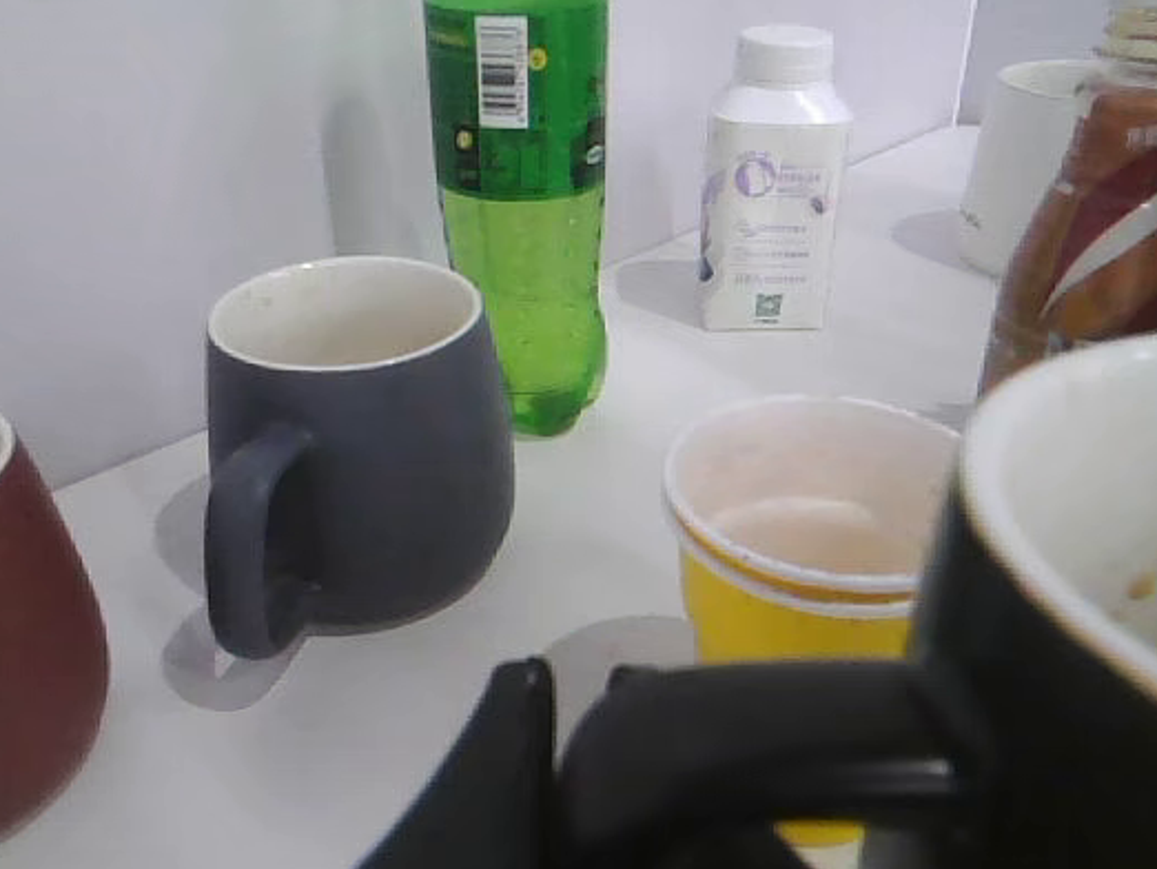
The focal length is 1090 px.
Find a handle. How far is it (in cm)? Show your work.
Position in the image: (258, 608)
Endpoints: (257, 438), (263, 657)
Size in pixels = sqrt((263 - 257)**2 + (657 - 438)**2) = 219 px
Physical size ~ 5.6 cm
Depth = focal length * physical size / size in pixels = 1090 * 5.6 / 219 = 27.9 cm
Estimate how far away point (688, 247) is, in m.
0.590
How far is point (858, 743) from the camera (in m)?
0.079
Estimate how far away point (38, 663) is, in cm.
24.9
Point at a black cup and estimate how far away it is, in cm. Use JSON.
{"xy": [1051, 774], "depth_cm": 7.4}
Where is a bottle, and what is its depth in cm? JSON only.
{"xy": [515, 23], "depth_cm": 34.4}
